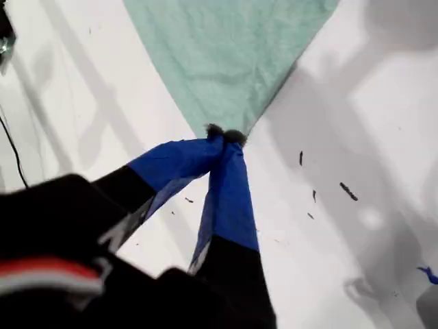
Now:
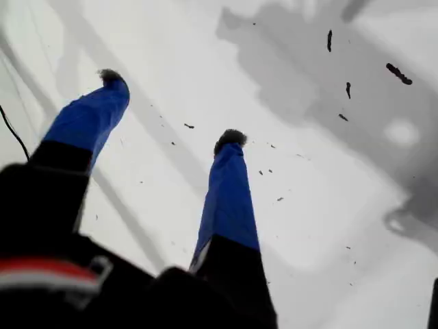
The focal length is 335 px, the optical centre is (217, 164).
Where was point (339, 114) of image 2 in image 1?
[308, 213]
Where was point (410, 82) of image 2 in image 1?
[356, 199]
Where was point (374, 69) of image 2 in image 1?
[331, 184]
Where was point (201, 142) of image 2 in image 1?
[197, 215]
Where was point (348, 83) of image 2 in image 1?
[314, 190]
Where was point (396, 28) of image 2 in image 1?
[347, 161]
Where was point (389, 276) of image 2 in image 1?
out of view
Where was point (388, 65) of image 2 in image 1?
[341, 184]
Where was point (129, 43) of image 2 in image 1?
[153, 130]
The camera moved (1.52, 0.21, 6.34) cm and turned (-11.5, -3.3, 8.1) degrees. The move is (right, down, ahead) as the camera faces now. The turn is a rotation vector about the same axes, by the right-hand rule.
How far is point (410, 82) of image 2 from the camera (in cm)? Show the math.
In image 1: (356, 199)
Lens distortion: small
Without the rotation = (356, 199) rotated by (11.5, 3.3, -8.1) degrees = (379, 110)
Disparity in x = 379 − 410 = -31 px
Pixels from centre = 379 − 217 = 162 px
Depth = (focal length × move right − pixels from centre × move ahead) / disparity = (335 × 1.52 − 162 × 6.34) / (-31) = (509.2 − 1027.08) / (-31) = -517.88 / (-31) = 16.7 cm
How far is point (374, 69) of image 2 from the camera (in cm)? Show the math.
In image 1: (331, 184)
Lens distortion: small
Without the rotation = (331, 184) rotated by (11.5, 3.3, -8.1) degrees = (352, 98)
Disparity in y = 98 − 69 = 29 px
Pixels from centre = 98 − 164 = -66 px
Depth = (focal length × move down − pixels from centre × move ahead) / disparity = (335 × 0.21 − (-66) × 6.34) / 29 = (70.35 − (-418.44)) / 29 = 488.79 / 29 = 16.9 cm
